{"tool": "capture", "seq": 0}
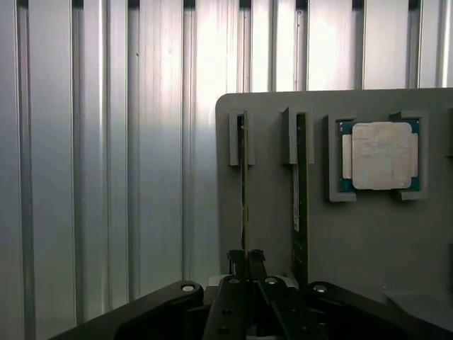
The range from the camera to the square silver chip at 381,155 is 17.7 cm.
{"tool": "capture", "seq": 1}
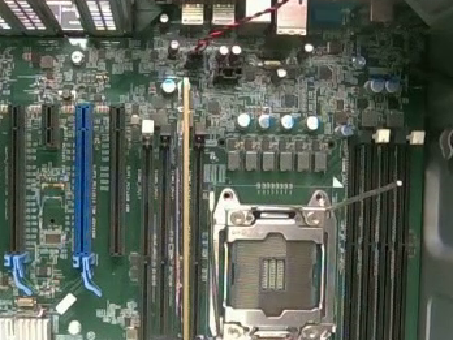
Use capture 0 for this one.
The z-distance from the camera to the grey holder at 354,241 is 19.2 cm.
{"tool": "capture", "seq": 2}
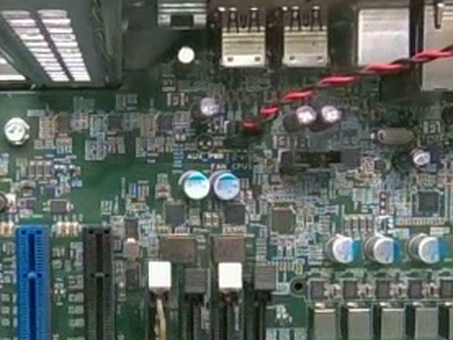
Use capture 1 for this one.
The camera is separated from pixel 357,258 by 32.5 cm.
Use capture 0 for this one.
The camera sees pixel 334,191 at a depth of 18.1 cm.
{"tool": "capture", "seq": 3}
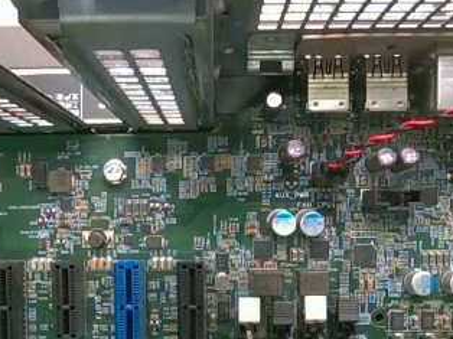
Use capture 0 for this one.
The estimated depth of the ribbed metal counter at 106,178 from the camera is 20.2 cm.
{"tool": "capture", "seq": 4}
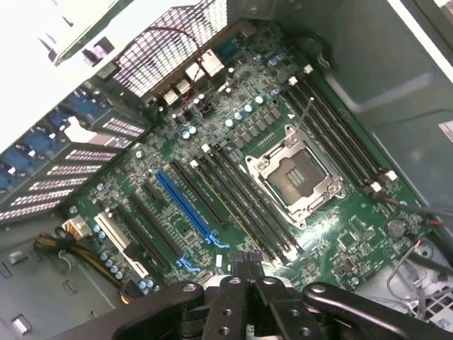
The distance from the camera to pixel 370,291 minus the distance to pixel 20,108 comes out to 15.5 cm.
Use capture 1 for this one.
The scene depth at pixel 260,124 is 31.5 cm.
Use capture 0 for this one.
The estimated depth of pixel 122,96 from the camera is 19.9 cm.
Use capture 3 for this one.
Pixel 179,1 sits 8.5 cm from the camera.
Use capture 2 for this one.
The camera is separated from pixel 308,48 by 19.5 cm.
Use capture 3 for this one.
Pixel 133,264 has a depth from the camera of 18.1 cm.
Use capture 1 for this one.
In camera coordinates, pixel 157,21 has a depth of 31.3 cm.
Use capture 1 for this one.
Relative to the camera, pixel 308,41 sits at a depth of 32.7 cm.
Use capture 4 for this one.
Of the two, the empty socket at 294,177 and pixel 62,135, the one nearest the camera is pixel 62,135.
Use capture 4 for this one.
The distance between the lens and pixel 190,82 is 29.2 cm.
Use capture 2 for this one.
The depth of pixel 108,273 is 19.7 cm.
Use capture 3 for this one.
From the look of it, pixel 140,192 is 19.1 cm from the camera.
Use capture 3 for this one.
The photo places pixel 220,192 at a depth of 19.2 cm.
